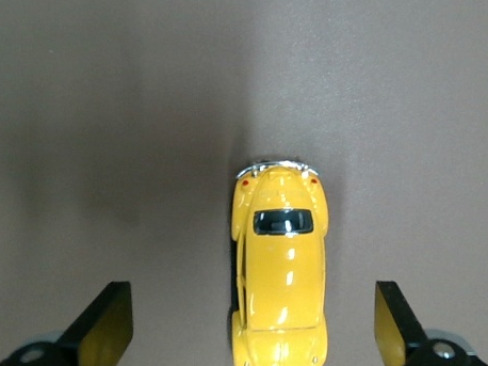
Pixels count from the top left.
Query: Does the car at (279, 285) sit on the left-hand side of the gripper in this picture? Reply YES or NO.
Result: NO
